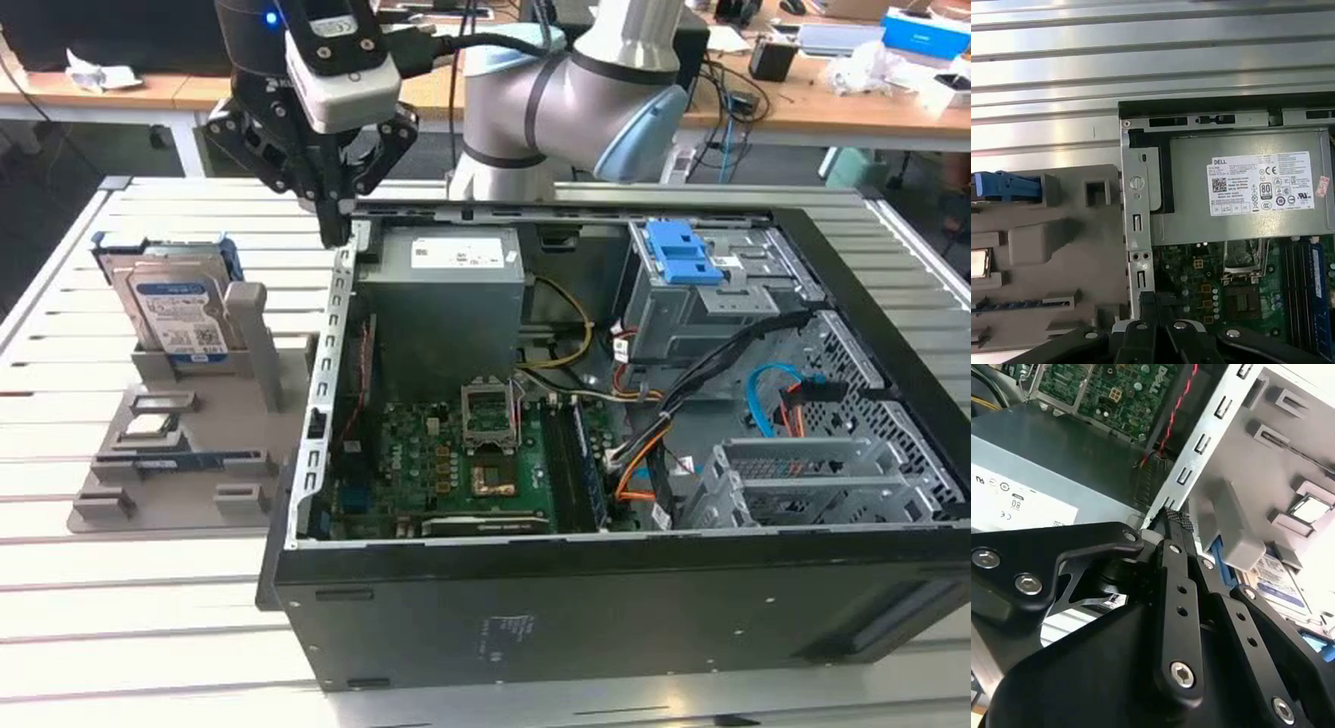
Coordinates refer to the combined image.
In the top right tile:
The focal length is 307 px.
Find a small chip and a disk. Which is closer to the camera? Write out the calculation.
Small chip: pixel (972, 264), depth: about 35.5 cm
Disk: pixel (1007, 187), depth: about 24.6 cm
Comparison: 24.6 < 35.5
Closer: disk
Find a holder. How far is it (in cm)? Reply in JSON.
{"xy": [1045, 255], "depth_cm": 23.2}
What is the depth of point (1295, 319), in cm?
35.4
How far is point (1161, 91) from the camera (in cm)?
38.8
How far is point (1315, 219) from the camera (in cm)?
22.2
